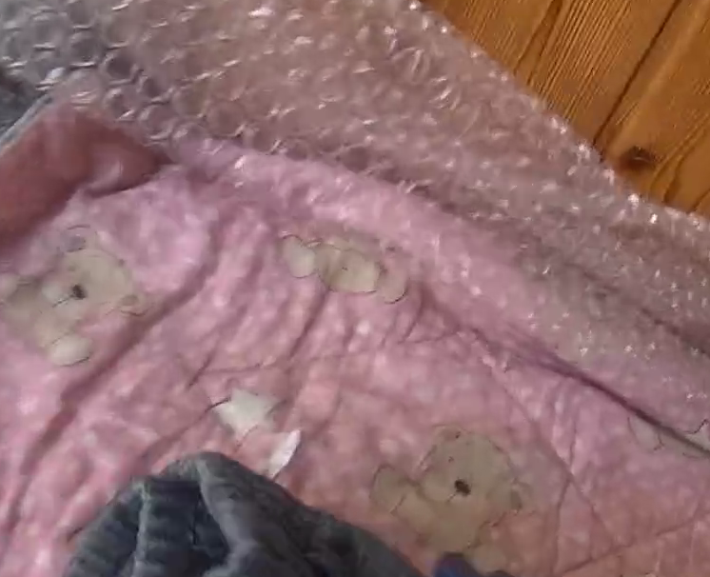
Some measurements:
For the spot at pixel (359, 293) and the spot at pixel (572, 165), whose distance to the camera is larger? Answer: The spot at pixel (359, 293)
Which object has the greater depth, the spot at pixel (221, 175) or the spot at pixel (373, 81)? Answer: The spot at pixel (221, 175)
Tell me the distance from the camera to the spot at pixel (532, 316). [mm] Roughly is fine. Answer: Approximately 283 millimetres
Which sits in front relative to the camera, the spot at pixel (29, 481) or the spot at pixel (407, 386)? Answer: The spot at pixel (29, 481)
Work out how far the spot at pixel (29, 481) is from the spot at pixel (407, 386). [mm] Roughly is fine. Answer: Approximately 138 millimetres
